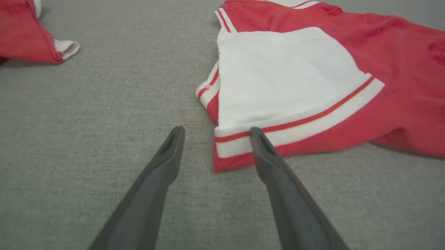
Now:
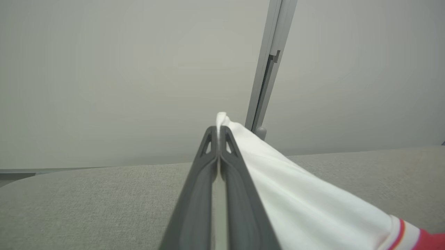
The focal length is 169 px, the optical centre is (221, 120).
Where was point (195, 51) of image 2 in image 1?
out of view
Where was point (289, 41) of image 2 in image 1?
out of view
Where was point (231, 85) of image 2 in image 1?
out of view
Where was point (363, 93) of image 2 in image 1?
out of view
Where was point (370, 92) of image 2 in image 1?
out of view
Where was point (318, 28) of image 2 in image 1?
out of view
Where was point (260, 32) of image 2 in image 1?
out of view
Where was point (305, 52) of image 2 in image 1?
out of view
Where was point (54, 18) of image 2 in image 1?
out of view
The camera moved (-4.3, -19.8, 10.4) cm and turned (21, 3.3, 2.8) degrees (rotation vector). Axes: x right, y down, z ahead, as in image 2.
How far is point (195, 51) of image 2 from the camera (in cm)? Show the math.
Match in image 1: out of view, so can't triangulate
Depth ≈ 43.8 cm
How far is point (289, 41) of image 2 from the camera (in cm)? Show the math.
Match in image 1: out of view, so can't triangulate
Depth ≈ 45.0 cm
